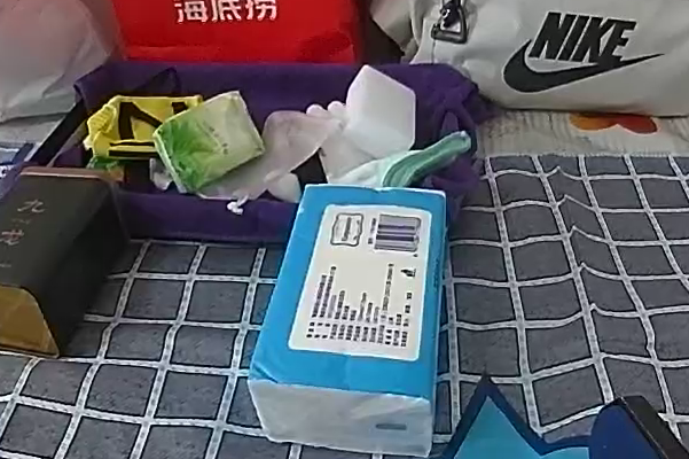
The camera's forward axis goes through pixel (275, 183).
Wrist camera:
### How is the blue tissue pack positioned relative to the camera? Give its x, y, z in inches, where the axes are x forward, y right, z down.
(13.1, 1.0, 3.1)

